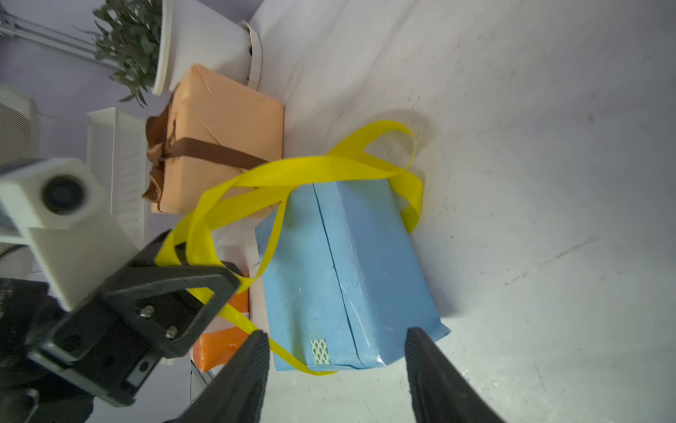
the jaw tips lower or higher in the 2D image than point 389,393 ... higher
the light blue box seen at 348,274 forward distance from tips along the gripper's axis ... 0.061m
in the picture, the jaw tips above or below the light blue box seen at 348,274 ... below
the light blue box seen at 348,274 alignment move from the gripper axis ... right: 0.008m, then down: 0.021m
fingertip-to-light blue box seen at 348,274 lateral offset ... right: 0.008m
